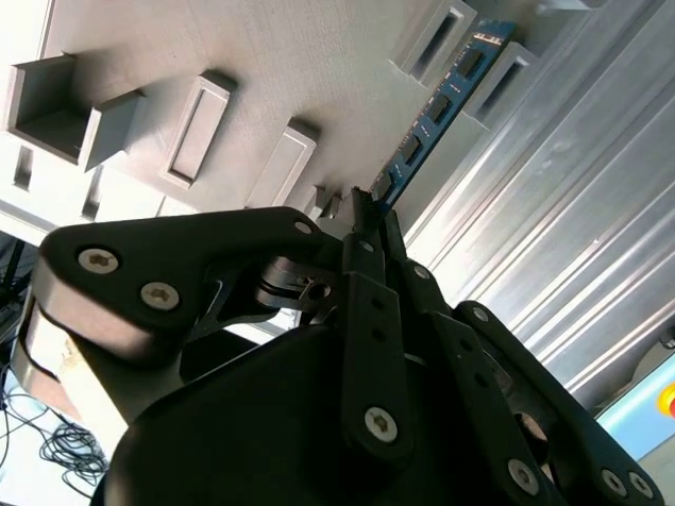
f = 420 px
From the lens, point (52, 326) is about 2.9 inches away.
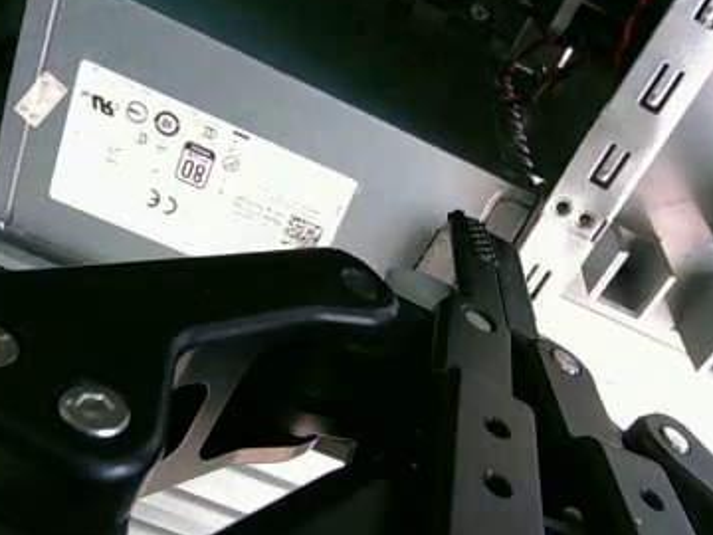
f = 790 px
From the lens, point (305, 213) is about 8.8 inches away.
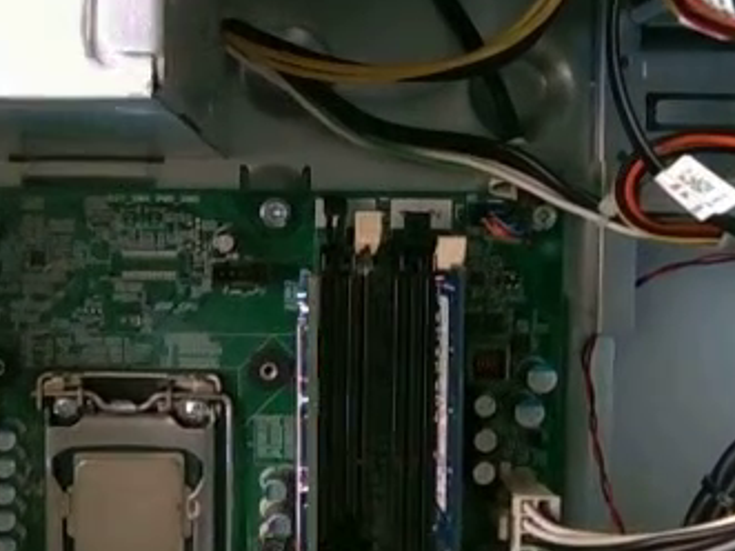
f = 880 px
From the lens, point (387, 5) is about 9.7 inches away.
